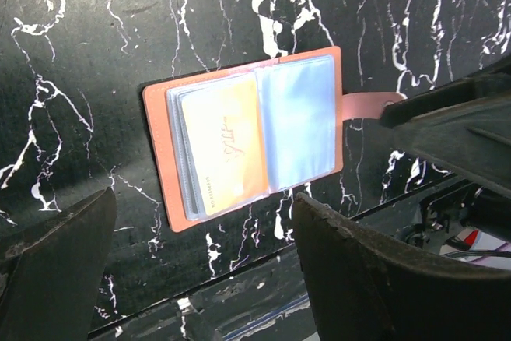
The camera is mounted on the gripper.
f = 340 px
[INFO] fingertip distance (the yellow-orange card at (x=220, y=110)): 86 mm
